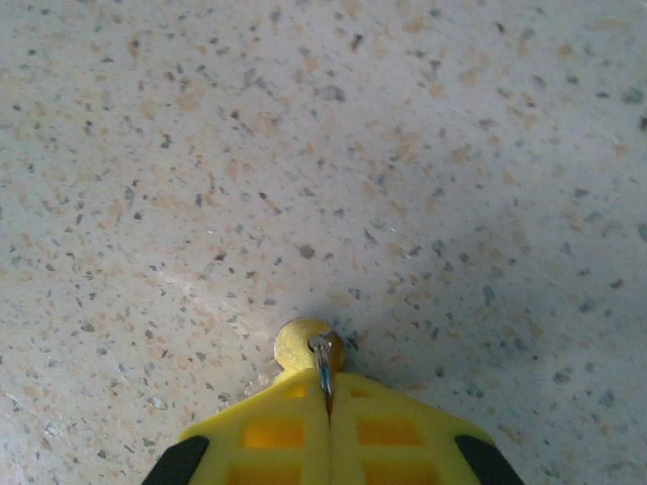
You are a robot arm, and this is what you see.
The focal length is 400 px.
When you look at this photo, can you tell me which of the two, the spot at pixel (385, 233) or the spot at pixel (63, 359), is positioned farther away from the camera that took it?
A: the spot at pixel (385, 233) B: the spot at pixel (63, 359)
B
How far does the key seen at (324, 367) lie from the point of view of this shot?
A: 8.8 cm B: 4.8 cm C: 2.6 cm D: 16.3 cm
A
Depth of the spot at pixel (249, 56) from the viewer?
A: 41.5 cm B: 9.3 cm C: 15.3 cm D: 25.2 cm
B
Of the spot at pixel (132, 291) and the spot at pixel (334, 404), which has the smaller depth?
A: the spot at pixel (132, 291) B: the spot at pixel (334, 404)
B
